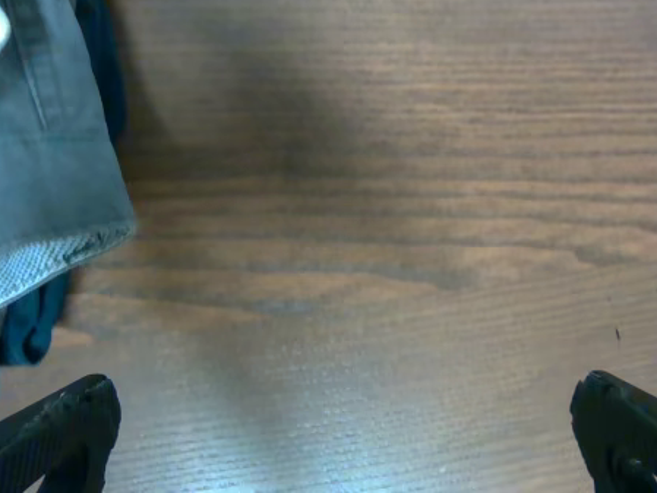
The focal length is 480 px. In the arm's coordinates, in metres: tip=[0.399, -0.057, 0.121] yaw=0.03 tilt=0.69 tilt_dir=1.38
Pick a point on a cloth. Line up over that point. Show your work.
Cloth: at (32, 315)
Where the gripper would land: (294, 362)
Error right in the image: about -0.100 m
Error up in the image: about 0.018 m
Image right, in the arm's axes = (cos(yaw), sin(yaw)) = (cos(0.03), sin(0.03)) = (1.000, 0.030)
Image up, in the arm's axes = (-sin(yaw), cos(yaw)) = (-0.030, 1.000)
Move = error right * image right + error up * image up = -0.100 * (1.000, 0.030) + 0.018 * (-0.030, 1.000) = (-0.101, 0.015) m
Target = tip + move = (0.399, -0.057) + (-0.101, 0.015) = (0.298, -0.042) m
Distance to move = sqrt((-0.101)^2 + 0.015^2) = 0.102 m
Already lined up (within 0.02 m)? 0.102 >= 0.02, so no
